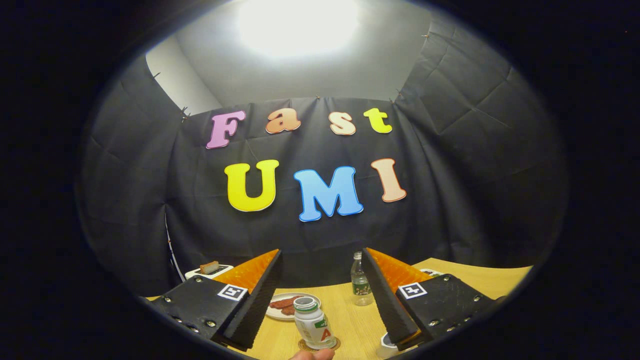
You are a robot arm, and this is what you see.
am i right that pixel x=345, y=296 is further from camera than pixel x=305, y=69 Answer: no
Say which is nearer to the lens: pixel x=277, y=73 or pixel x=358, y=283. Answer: pixel x=358, y=283
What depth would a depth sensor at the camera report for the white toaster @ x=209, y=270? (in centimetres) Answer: 36.3 cm
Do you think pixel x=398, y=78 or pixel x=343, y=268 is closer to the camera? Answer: pixel x=343, y=268
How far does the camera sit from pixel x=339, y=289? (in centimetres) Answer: 47.3 cm
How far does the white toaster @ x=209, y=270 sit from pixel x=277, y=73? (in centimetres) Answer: 185.2 cm
